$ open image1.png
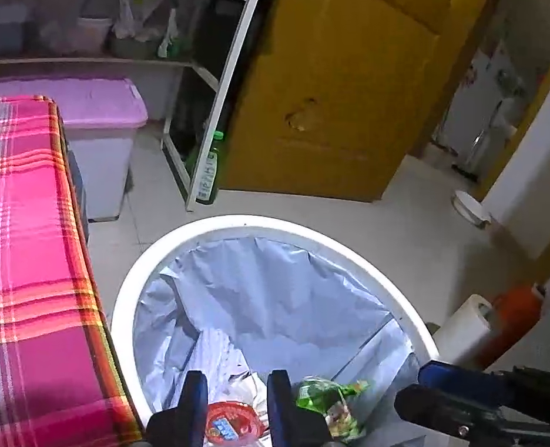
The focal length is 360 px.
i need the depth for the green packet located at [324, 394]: About 27.2 centimeters from the camera.
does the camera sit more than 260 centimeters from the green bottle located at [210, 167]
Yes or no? no
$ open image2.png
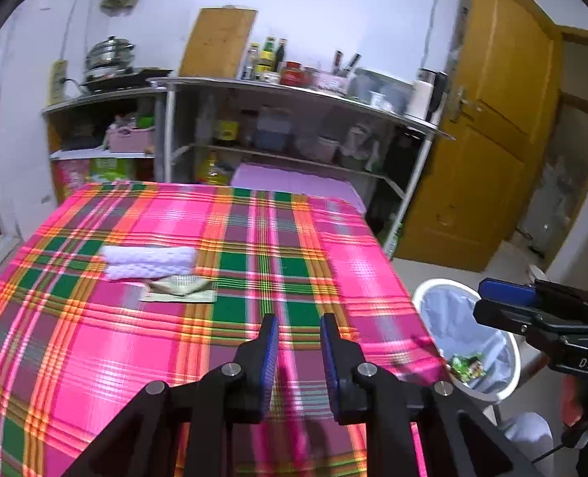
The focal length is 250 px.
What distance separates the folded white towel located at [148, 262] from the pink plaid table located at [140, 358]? That's roughly 10.0 centimeters.
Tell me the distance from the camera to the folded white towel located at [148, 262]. Looks like 23.1 centimeters.
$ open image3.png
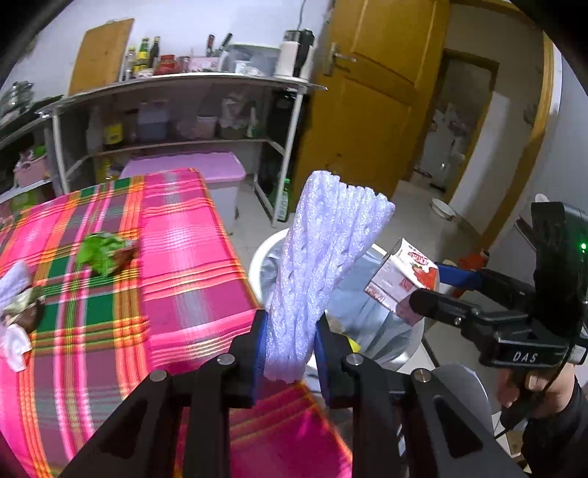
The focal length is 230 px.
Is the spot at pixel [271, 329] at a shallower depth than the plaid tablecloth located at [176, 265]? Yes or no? yes
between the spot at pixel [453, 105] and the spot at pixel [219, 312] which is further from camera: Farther: the spot at pixel [453, 105]
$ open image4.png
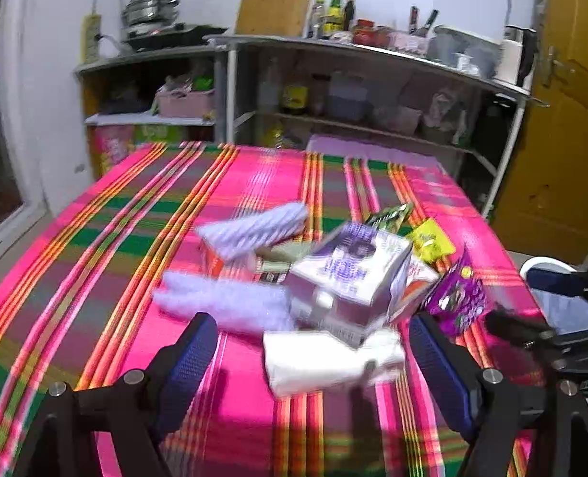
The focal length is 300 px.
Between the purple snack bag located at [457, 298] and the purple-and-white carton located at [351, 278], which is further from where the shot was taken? The purple snack bag is more distant.
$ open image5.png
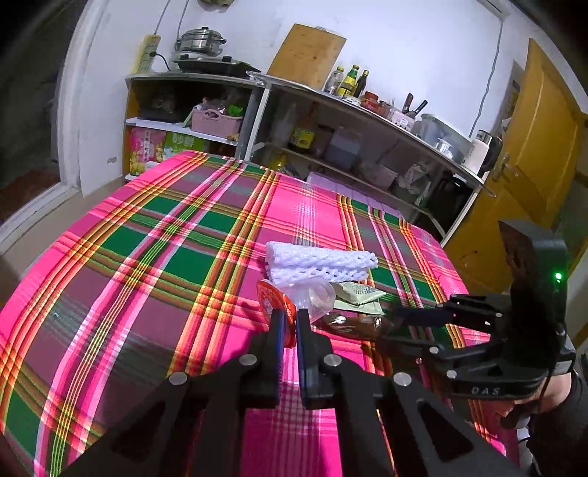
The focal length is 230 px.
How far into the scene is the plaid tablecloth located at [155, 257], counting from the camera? The camera is 17.7 centimeters from the plaid tablecloth located at [155, 257].
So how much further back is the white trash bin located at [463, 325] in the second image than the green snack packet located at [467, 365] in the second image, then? 7.0 centimeters more distance.
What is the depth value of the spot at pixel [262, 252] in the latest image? Close to 23.1 centimeters.
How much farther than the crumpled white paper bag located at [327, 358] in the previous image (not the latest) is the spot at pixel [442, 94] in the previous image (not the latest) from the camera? Estimated 76.6 centimeters.
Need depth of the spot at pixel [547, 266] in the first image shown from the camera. 99.6 centimeters.
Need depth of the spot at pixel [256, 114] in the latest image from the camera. The depth is 76.3 centimeters.
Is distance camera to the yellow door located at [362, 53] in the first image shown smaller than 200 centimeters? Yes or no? yes
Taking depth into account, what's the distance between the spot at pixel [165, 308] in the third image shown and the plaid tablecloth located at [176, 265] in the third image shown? approx 5.4 centimeters
